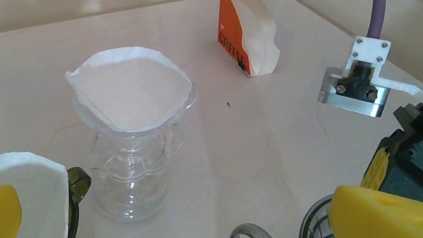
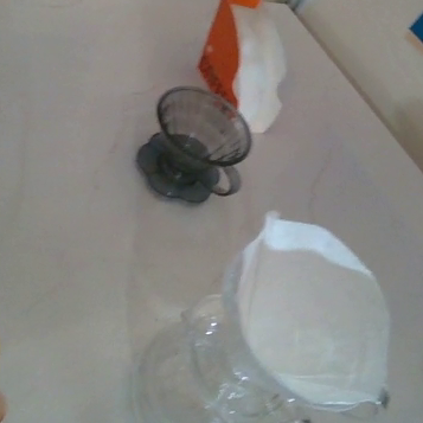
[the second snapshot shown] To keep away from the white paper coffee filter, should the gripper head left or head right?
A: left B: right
A
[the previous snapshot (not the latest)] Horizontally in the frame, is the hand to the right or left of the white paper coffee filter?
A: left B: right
B
